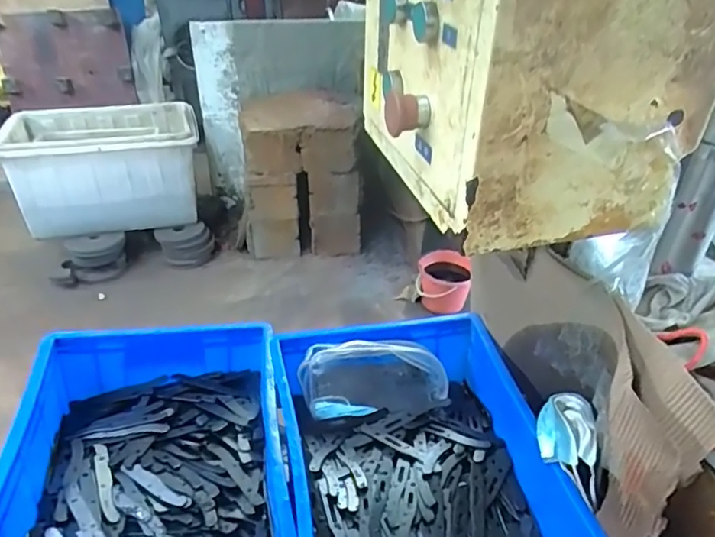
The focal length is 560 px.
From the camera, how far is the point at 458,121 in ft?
1.445

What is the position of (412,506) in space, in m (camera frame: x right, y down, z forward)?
(0.066, 0.282, 0.654)

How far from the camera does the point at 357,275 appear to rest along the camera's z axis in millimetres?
2400

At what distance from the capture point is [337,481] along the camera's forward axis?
67.5 centimetres

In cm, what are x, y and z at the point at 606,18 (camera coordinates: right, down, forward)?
(16.7, -16.7, 38.4)

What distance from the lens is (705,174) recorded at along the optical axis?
0.547 metres

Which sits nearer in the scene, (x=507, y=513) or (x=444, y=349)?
(x=507, y=513)

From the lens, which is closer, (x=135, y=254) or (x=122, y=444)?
(x=122, y=444)

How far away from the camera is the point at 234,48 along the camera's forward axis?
95.64 inches

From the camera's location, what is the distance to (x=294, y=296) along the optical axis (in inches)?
90.05

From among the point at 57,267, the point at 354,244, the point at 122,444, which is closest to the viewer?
the point at 122,444

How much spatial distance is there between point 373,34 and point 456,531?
0.558m

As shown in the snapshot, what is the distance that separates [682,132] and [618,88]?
0.081m

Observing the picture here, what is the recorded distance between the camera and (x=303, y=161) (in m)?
2.241

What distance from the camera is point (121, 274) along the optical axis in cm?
226.9

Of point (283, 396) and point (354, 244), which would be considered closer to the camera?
point (283, 396)

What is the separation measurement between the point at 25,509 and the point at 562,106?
0.666 metres

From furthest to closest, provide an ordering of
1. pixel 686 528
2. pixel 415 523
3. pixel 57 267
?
1. pixel 57 267
2. pixel 415 523
3. pixel 686 528

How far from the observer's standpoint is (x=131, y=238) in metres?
2.244

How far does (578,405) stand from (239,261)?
6.523 feet

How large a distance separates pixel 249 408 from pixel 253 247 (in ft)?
5.561

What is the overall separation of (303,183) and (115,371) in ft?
5.241

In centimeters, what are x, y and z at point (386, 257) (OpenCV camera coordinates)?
(12.5, -4.4, 238.7)
